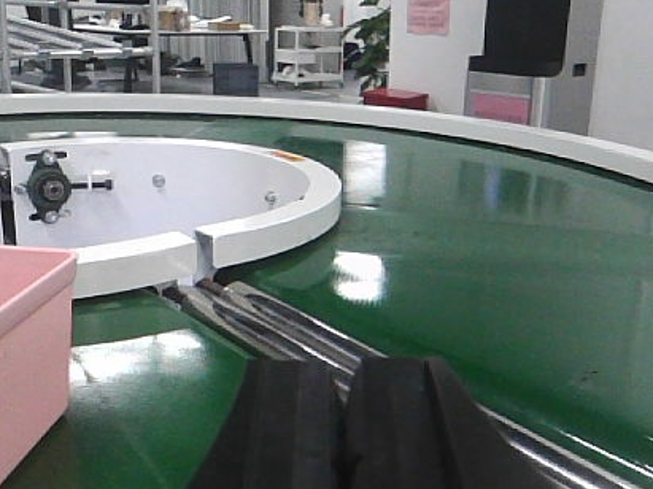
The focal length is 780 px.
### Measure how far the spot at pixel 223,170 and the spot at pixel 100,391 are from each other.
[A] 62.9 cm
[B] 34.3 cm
[A] 62.9 cm

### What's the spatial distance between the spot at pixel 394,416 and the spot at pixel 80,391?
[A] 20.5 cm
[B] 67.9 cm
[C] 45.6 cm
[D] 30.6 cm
[C] 45.6 cm

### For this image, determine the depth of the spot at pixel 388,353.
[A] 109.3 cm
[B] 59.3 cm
[B] 59.3 cm

